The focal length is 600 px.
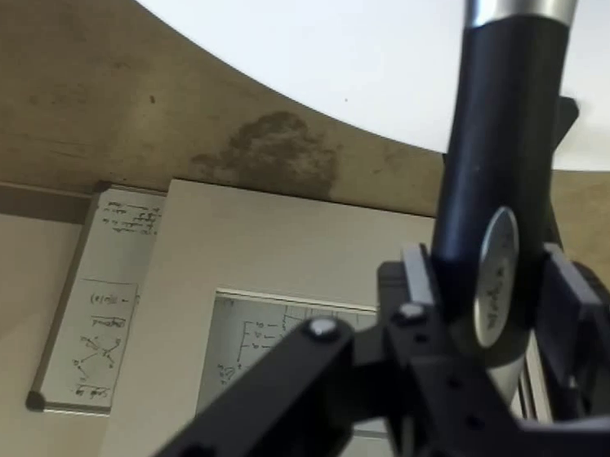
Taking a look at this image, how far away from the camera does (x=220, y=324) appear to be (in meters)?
1.456

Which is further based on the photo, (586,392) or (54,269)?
(54,269)

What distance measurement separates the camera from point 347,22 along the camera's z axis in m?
0.379

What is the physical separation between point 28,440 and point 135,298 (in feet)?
1.159

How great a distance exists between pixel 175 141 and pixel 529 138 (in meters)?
1.401

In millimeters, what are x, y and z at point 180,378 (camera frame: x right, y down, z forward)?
(-259, 314, 1300)

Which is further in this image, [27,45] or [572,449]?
[27,45]

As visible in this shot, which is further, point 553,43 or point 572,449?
point 553,43

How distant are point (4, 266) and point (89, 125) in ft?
1.247

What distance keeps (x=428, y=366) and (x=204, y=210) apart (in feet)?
4.805

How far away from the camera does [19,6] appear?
1.217 meters

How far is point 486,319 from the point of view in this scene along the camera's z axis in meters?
0.145

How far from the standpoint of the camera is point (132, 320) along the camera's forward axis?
4.439 feet

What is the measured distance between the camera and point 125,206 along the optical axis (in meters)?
1.573

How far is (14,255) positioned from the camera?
1487mm

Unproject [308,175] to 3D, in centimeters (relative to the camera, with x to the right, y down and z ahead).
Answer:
(1.0, -13.6, 154.3)

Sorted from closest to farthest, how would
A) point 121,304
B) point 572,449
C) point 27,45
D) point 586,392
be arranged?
point 572,449 → point 586,392 → point 27,45 → point 121,304

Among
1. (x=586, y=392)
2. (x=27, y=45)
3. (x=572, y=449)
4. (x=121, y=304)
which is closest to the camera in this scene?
(x=572, y=449)

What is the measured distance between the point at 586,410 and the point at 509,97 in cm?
7.2

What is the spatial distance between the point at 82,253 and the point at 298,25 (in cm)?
123.4

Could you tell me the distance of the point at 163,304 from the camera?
1386mm

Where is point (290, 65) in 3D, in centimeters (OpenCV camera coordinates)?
(-1.0, -11.1, 41.1)

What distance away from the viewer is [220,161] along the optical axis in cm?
151.9
